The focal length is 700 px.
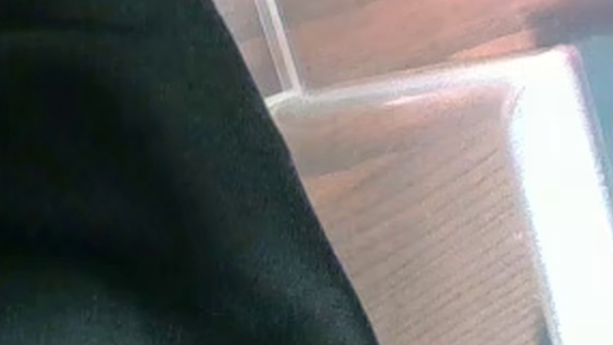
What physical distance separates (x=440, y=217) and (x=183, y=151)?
119 millimetres

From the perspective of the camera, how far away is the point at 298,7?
0.21m

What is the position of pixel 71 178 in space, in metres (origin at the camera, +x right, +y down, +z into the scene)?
(-0.044, 0.001, 0.127)

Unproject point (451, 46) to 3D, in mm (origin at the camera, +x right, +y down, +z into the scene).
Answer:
(44, -39, 232)

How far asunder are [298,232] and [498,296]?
0.404 ft

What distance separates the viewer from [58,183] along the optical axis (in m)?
0.13

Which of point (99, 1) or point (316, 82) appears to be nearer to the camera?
point (99, 1)

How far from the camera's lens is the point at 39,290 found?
12.2 cm

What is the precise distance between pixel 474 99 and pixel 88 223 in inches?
5.77

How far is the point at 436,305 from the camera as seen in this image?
0.747 feet

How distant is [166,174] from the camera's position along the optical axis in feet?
0.43

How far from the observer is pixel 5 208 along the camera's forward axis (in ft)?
0.41

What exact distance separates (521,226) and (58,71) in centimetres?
16.7

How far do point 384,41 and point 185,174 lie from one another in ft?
0.36

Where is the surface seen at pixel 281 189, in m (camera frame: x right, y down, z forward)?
(-0.005, 0.003, 0.137)

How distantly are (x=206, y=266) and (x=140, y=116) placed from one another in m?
0.03

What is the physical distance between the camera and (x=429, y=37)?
229mm

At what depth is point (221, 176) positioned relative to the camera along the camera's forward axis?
0.13 meters

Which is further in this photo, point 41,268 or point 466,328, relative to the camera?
point 466,328

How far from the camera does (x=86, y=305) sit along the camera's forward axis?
124mm
